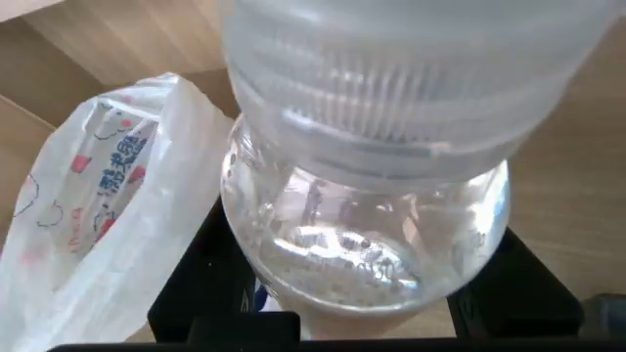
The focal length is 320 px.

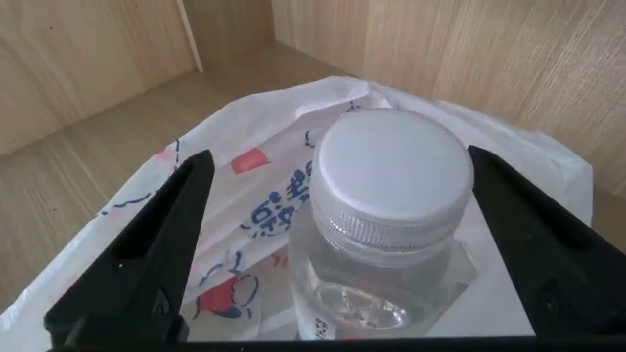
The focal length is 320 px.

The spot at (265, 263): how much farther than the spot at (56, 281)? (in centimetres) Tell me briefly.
by 8.8 cm
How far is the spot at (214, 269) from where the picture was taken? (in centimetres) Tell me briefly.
I'd say 23.9 cm.
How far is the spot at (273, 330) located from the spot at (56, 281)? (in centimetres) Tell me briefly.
13.4 cm or so.
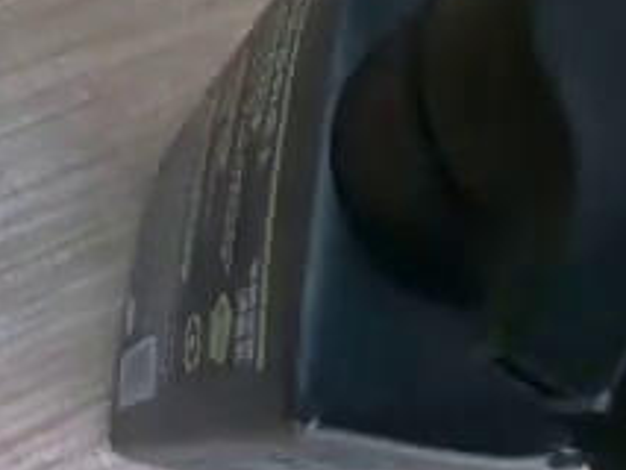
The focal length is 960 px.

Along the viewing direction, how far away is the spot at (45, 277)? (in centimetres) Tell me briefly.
19.6 cm or so.
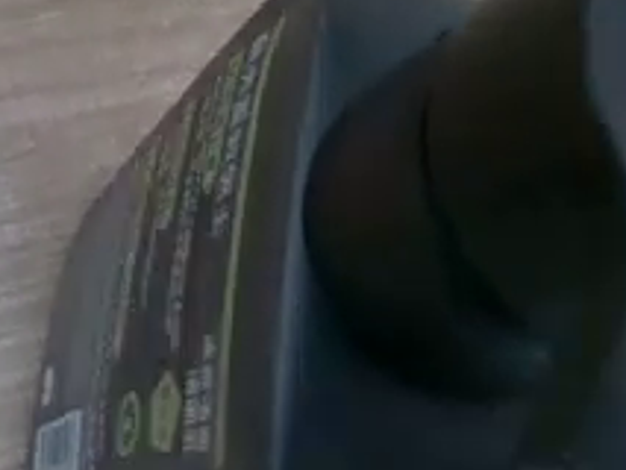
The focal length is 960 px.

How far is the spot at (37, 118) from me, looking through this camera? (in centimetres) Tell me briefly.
Looks like 19.5 cm.
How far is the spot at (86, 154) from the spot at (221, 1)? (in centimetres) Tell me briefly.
My estimate is 5.1 cm.
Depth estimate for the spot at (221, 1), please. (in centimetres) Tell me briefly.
22.5 cm from the camera.
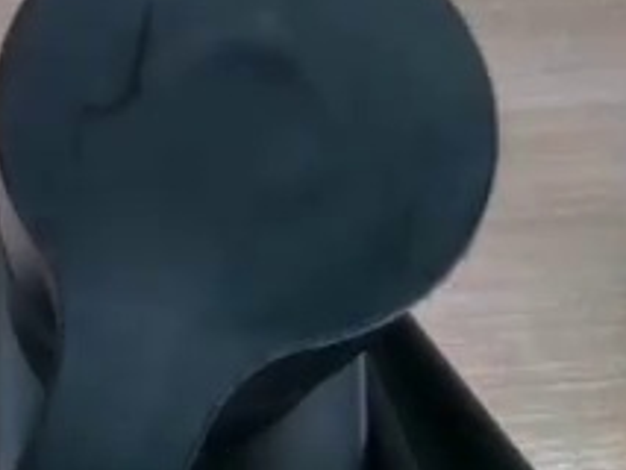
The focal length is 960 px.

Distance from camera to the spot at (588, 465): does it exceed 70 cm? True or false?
False
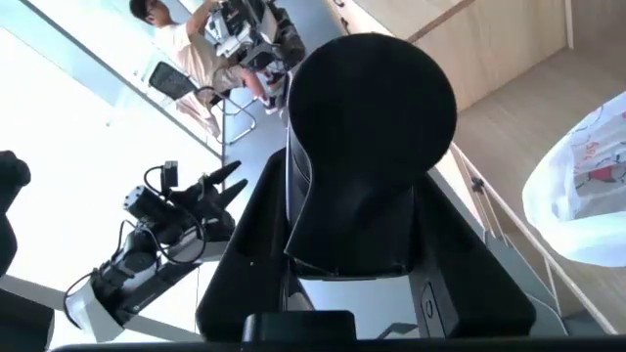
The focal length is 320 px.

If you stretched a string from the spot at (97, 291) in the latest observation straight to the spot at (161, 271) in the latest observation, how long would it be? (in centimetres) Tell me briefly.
I get 12.2 cm.
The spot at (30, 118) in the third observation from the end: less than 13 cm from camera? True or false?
False
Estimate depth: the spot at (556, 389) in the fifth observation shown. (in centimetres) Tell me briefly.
29.8 cm from the camera.
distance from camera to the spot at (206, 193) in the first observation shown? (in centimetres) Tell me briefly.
Approximately 37.1 cm.
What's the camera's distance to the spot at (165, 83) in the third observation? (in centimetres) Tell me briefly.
Around 21.8 cm.
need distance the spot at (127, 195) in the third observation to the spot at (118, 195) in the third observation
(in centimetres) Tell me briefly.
Approximately 0.2 cm.
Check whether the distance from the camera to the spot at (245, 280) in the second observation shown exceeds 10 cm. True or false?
True
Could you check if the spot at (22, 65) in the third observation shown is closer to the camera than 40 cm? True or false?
True
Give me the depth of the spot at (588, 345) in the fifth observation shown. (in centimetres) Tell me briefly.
I'd say 30.8 cm.
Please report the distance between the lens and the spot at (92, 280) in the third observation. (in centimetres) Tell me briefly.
20.0 cm from the camera.
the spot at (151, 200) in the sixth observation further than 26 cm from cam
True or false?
True
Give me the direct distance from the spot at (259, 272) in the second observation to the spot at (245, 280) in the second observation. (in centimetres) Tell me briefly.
Around 1.2 cm.
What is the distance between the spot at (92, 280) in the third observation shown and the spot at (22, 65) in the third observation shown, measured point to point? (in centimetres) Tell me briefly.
About 5.0 cm apart.
